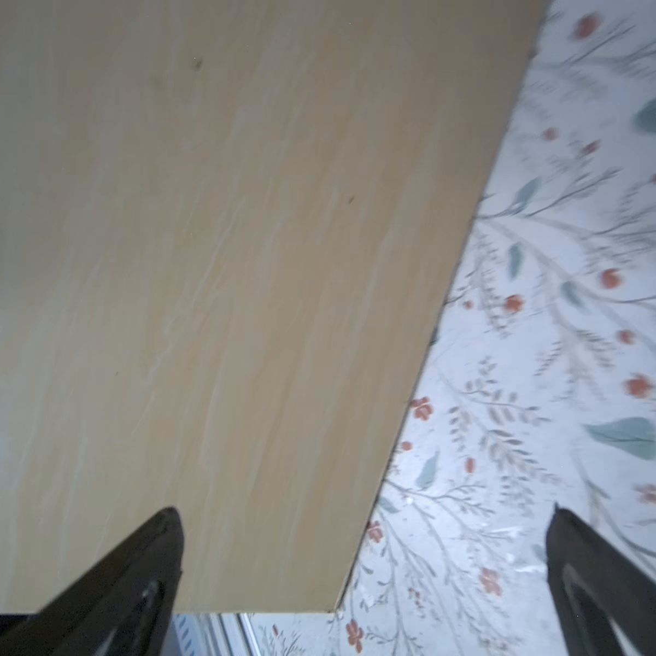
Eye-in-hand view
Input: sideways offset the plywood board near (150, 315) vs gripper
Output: 11.8cm to the left.
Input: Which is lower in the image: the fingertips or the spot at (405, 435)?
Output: The fingertips.
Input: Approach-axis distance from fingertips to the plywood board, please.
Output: Approx. 11.4cm.
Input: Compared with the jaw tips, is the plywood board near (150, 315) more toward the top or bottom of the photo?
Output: Top.
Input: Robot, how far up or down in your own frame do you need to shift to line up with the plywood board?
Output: 0.3cm up.
